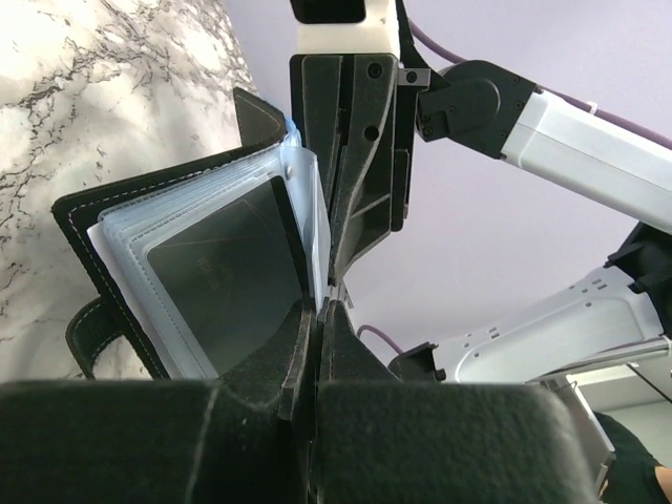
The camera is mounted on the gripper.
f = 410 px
**Question:** What's the 3D distance the point at x=642, y=267 to the point at x=159, y=76 in inches?
**Answer:** 17.1 inches.

**Question:** I want to know how far the point at x=422, y=74 is from the camera. In inches, please.
**Answer:** 9.0 inches.

**Question:** What depth would a depth sensor at the camera report for the point at x=159, y=76 in inches?
**Answer:** 12.4 inches.

**Question:** With the point at x=53, y=370 as zero, what's the depth of the point at x=158, y=135 in inches?
**Answer:** 4.8 inches.

**Question:** Range to the point at x=642, y=267 in inches?
**Answer:** 14.1 inches.

